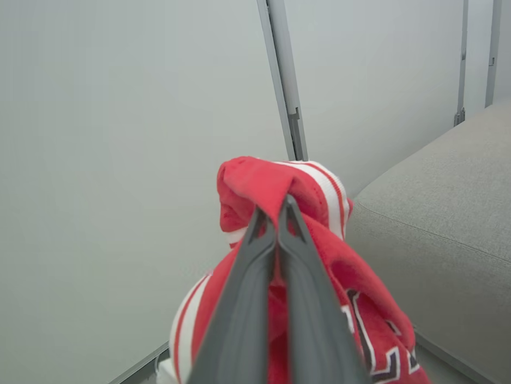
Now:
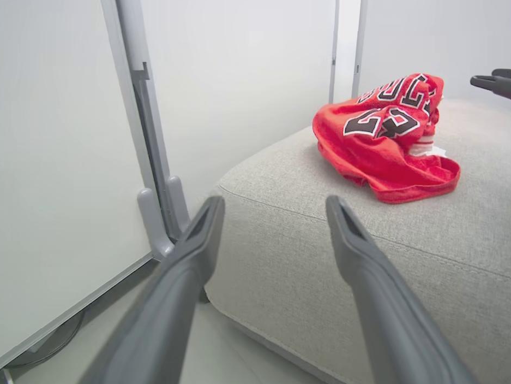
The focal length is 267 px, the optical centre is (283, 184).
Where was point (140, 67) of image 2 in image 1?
[294, 111]
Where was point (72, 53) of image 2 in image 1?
[257, 113]
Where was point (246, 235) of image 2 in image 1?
[381, 242]
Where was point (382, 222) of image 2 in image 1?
[495, 243]
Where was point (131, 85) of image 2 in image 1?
[288, 126]
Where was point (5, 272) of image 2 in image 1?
[222, 252]
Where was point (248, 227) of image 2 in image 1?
[383, 237]
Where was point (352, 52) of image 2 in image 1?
[485, 45]
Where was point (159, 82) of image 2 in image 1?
[306, 119]
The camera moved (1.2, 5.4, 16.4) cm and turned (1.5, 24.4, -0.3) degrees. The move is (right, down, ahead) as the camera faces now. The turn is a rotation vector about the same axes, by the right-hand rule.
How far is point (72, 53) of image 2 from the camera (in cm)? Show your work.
Match in image 1: (257, 113)
Lens distortion: too large to triangulate
Estimated depth ≈ 42.0 cm
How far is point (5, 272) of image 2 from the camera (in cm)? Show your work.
Match in image 1: (222, 252)
Lens distortion: too large to triangulate
Estimated depth ≈ 39.6 cm
